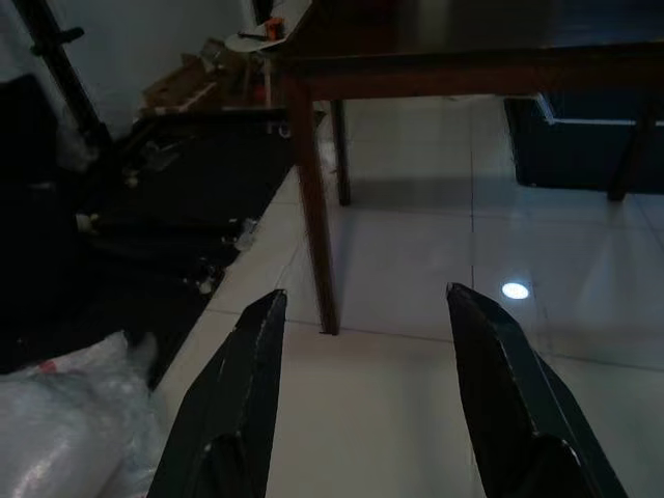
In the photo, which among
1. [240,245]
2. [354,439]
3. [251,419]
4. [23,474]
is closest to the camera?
[251,419]

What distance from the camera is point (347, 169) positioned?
1.40 m

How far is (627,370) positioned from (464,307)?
103.2cm

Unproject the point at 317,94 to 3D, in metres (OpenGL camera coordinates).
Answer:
(-0.029, 0.241, -0.666)

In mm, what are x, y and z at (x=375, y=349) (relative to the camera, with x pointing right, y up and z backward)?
(89, -231, -982)

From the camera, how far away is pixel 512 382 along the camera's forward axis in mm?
76

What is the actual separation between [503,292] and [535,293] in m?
0.08

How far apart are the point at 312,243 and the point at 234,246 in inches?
18.21

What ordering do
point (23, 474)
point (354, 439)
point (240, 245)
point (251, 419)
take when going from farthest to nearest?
point (240, 245)
point (354, 439)
point (23, 474)
point (251, 419)

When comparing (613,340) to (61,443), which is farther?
(613,340)

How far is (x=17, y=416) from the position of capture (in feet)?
2.11

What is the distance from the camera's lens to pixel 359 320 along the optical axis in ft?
3.46

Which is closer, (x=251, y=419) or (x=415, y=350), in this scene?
(x=251, y=419)

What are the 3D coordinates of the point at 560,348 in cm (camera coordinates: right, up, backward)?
(49.6, -22.0, -94.1)

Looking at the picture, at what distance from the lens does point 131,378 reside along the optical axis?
90.9 cm

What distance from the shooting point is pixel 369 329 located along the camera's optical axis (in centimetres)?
102.7

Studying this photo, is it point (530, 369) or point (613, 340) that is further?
point (613, 340)

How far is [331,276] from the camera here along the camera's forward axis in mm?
921

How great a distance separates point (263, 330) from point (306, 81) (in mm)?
630

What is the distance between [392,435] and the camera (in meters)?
0.83

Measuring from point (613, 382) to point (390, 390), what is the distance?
1.534 ft

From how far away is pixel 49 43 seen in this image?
1318 millimetres

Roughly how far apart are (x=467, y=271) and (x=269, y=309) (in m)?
1.13
